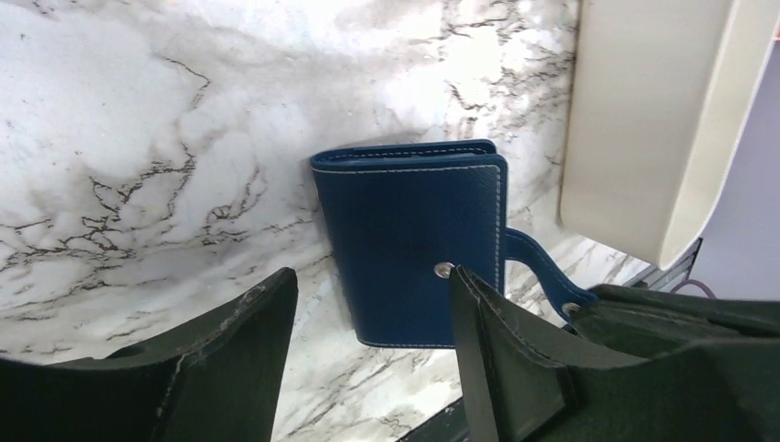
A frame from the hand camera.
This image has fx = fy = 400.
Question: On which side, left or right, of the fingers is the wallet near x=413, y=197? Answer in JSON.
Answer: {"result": "right"}

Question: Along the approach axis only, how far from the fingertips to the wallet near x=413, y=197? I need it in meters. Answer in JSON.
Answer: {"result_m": 0.026}

